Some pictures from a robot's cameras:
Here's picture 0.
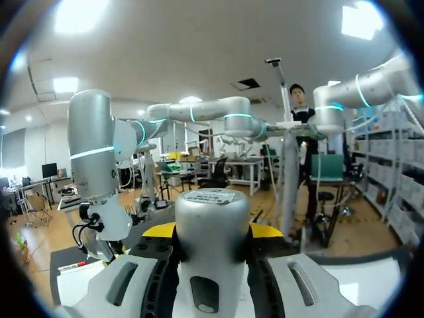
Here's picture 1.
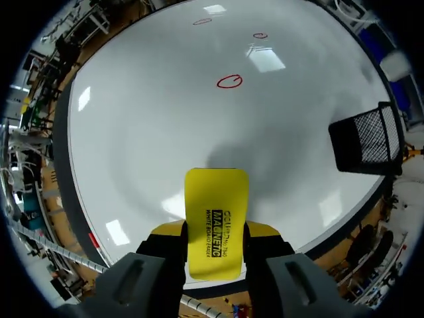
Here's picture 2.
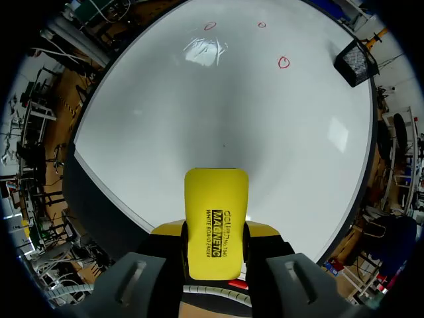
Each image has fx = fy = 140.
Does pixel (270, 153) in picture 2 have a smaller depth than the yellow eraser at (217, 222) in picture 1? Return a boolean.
False
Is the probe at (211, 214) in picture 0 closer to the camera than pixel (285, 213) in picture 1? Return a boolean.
True
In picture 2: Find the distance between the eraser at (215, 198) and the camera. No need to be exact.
0.1 meters.
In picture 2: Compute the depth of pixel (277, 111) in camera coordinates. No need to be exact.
0.2 meters.
